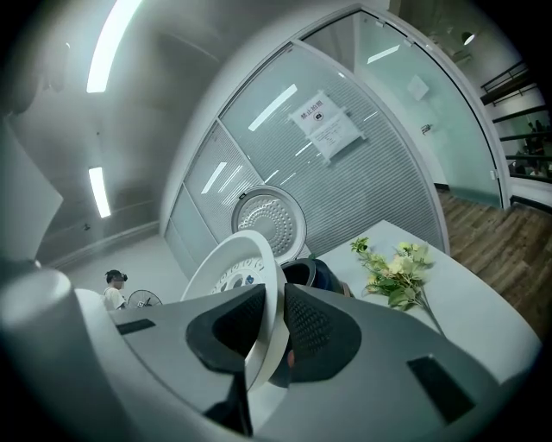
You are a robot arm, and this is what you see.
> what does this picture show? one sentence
A fisheye view from a gripper holding a round white object above a white table in a room with glass partitions.
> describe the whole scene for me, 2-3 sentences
A gripper with two dark textured fingers is holding a round white item over a white table, with a dark pot-like container and a round dimpled metallic-looking piece behind it. A sprig of pale flowers with green leaves lies on the right side of the table. Behind are glass partitions with paper signs, a wood-look floor on the right, and a person in a dark headset or cap at the far left.
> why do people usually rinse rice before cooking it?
To wash off excess starch
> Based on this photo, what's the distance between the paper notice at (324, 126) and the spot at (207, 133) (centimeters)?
127.9
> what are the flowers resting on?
The flowers are lying on the white table.
